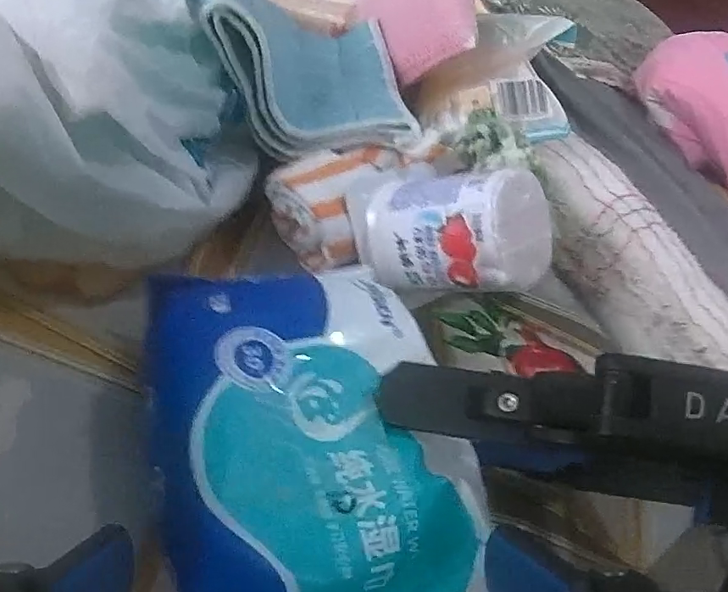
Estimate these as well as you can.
Say whether the surface at (8,13) is located less than 4 in from the camera that shot this.
1. No 2. Yes
1. No
Camera-to-white bottle at (461,227) range?
1. 5.1 in 2. 9.0 in
2. 9.0 in
What's the length of the vector from the folded teal towel at (304,62) to the white bottle at (461,227)?
1. 1.1 in 2. 5.1 in 3. 0.5 in 4. 2.3 in
2. 5.1 in
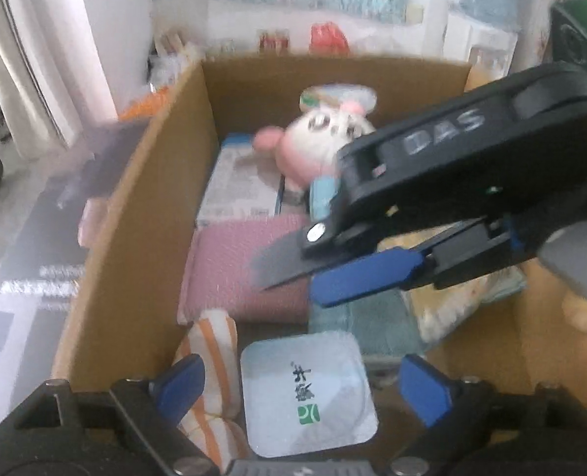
Say whether the surface at (526,20) is located less than 100 in from the camera that shot this.
1. No 2. Yes
2. Yes
Camera-to-dark flat carton at (28,292) range?
1. 13.6 in 2. 6.4 in
1. 13.6 in
What's the length of the vector from the dark flat carton at (28,292) to the cardboard box at (141,233)?
1. 24.5 in 2. 10.2 in 3. 6.6 in 4. 15.8 in
2. 10.2 in
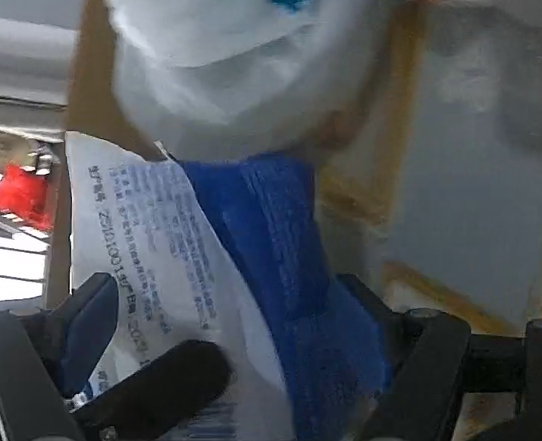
Say whether the surface at (44,5) is located less than 38 in from the camera that shot this.
1. Yes 2. No
2. No
Camera-to-pack at (212,235) range?
1. 2.7 in 2. 0.6 in 3. 5.5 in 4. 1.3 in
3. 5.5 in
What's the length of the vector from the surface at (425,244) to the pack at (212,235)?
1. 3.3 in 2. 1.6 in
1. 3.3 in
